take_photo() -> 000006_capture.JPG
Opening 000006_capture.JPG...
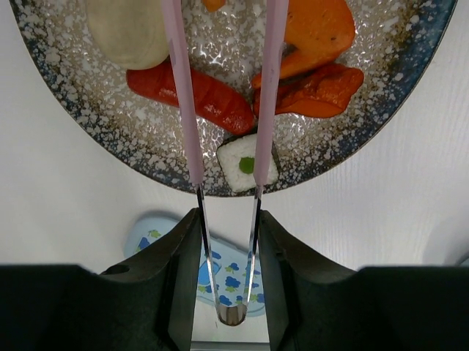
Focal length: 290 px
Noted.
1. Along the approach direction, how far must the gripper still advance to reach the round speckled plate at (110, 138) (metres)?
0.093 metres.
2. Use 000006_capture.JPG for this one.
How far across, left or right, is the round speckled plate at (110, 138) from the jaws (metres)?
Left by 0.101 metres.
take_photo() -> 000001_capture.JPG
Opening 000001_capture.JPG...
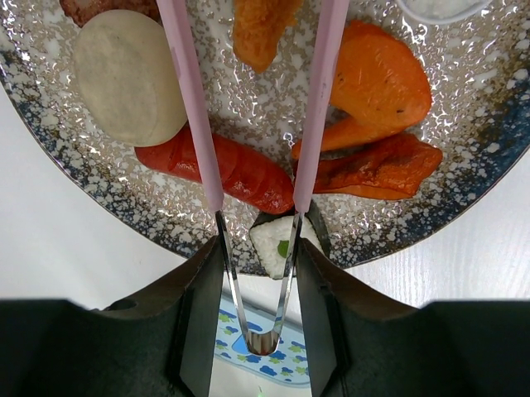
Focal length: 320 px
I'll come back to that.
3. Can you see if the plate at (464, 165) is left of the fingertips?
Nope.
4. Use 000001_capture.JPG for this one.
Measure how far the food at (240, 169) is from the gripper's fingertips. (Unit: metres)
0.042 metres.
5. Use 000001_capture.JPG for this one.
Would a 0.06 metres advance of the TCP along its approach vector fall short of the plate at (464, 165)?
Nope.
